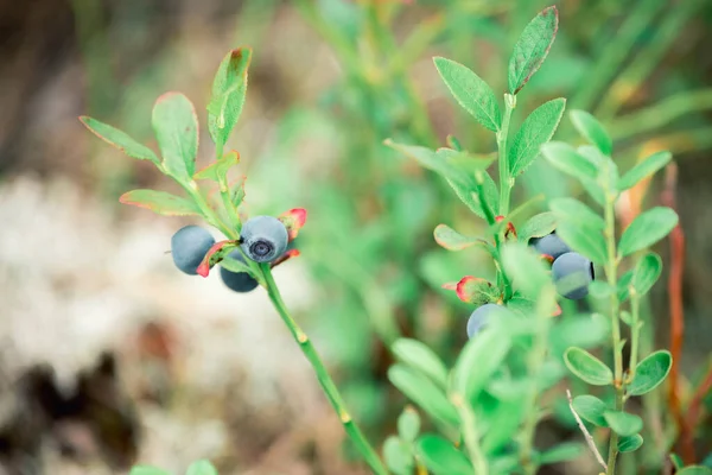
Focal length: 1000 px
[INFO] the cluster of blueberries at (561, 276) depth value (millimetres): 168
[INFO] range to the oval green leaf at (470, 93) (millimetres): 165
[INFO] Euclidean distance the cluster of blueberries at (561, 276) to the oval green leaf at (470, 93) (millimetres): 34
